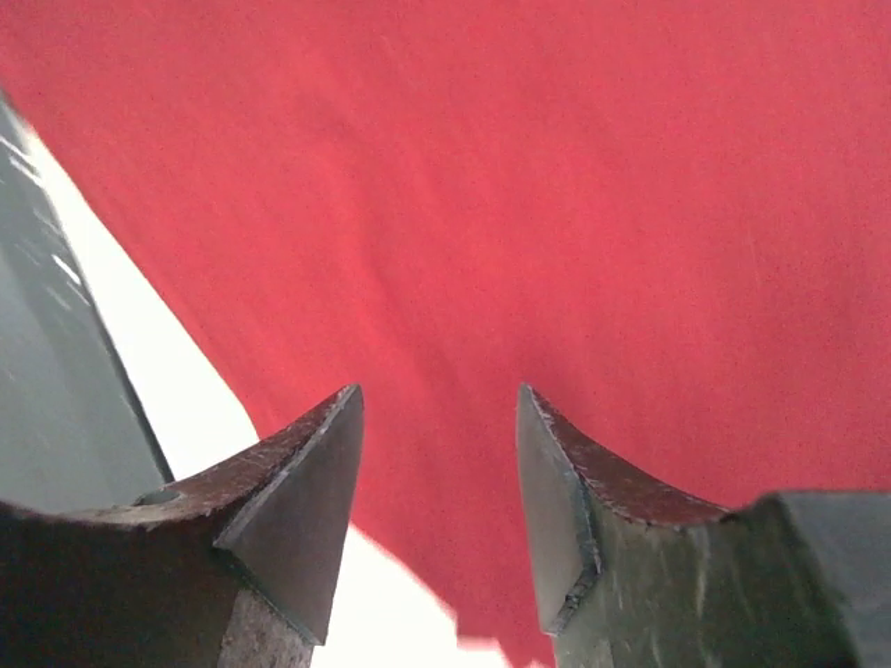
Relative to the jaws, the side-to-side position of the red cloth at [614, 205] is 7.3 centimetres to the right.
The picture puts the red cloth at a depth of 23.7 centimetres.
